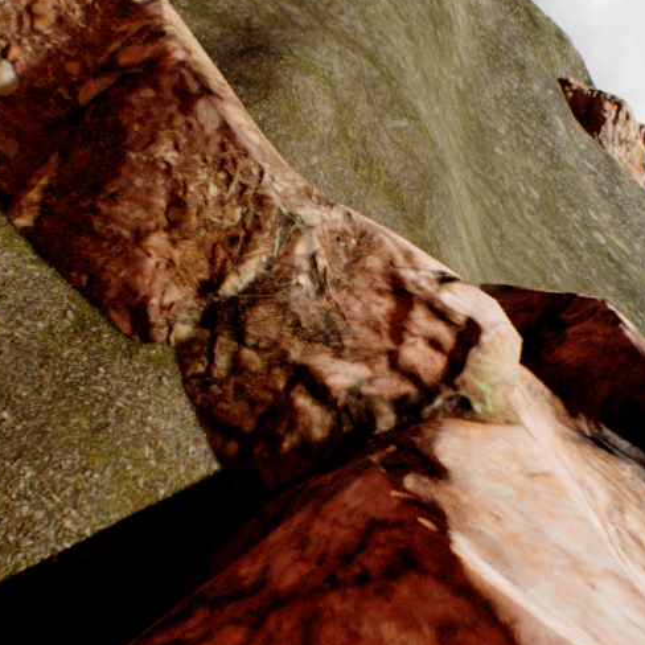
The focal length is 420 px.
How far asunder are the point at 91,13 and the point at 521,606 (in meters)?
10.3

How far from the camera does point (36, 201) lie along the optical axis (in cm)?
598

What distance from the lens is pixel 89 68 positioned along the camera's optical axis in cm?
714

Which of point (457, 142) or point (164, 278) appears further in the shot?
point (457, 142)

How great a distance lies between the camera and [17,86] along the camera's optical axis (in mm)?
6661

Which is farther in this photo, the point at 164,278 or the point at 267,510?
the point at 164,278

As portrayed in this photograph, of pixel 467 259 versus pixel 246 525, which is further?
pixel 467 259

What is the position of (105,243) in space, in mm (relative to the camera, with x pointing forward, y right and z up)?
(5889, -2954, 1087)

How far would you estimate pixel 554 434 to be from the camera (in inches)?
313

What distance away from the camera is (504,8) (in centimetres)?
5306

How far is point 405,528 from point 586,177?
41667 mm

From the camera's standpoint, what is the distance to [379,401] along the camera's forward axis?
5.68 m

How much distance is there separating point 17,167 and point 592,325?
11763mm

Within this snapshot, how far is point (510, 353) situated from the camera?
21.7ft

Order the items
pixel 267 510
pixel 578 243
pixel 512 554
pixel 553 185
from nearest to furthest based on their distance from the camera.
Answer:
pixel 512 554
pixel 267 510
pixel 578 243
pixel 553 185

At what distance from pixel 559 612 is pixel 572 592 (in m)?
0.28

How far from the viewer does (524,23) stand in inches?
2148

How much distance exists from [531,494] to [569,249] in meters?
23.0

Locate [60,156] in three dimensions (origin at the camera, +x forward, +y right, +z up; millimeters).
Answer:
(6172, -3762, 2401)

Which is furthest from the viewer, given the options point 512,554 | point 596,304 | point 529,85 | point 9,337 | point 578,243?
point 529,85

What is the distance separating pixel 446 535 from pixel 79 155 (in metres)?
6.56

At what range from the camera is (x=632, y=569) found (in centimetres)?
495

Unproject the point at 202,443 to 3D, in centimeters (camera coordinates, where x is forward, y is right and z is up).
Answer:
(531, -144, -146)
